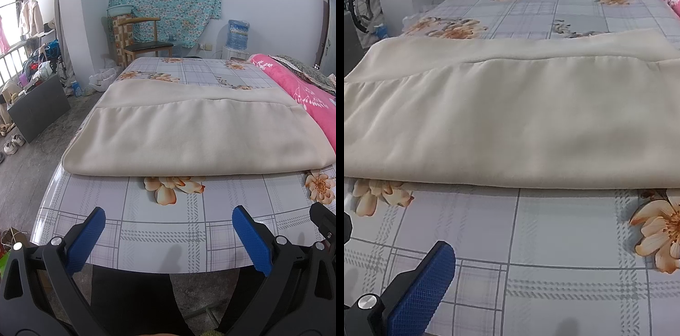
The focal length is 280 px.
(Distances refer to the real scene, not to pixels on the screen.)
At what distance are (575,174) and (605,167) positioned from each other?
0.99 inches

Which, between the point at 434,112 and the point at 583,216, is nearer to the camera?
the point at 583,216

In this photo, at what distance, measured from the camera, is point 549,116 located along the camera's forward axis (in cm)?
24.7

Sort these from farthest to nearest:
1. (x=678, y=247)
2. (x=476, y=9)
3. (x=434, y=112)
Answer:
(x=476, y=9) → (x=434, y=112) → (x=678, y=247)

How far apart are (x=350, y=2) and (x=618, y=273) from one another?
232.6 centimetres

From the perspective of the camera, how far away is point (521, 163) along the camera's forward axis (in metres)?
0.229

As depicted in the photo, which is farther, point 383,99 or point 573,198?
point 383,99

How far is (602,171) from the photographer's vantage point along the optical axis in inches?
8.57

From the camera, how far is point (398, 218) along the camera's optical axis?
23.6cm

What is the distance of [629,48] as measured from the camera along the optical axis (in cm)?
29.4

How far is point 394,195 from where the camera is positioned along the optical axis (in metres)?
0.253

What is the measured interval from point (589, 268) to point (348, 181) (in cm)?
25.9

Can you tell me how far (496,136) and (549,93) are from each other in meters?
0.067

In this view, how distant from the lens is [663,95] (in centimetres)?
24.8

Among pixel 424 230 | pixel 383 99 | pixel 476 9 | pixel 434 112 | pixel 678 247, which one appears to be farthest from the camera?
pixel 476 9

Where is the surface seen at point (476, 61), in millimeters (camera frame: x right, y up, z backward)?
(-43, 119, -300)

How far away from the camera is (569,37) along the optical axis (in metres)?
0.422

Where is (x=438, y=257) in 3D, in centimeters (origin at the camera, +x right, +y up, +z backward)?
(-2.8, -3.3, -9.9)

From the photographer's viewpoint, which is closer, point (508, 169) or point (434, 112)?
point (508, 169)

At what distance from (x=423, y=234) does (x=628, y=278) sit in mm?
164

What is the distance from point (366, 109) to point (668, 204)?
34.3 centimetres

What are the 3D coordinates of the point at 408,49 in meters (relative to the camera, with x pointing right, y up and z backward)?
(-0.153, 0.163, -0.354)

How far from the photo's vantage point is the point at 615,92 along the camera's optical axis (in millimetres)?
251
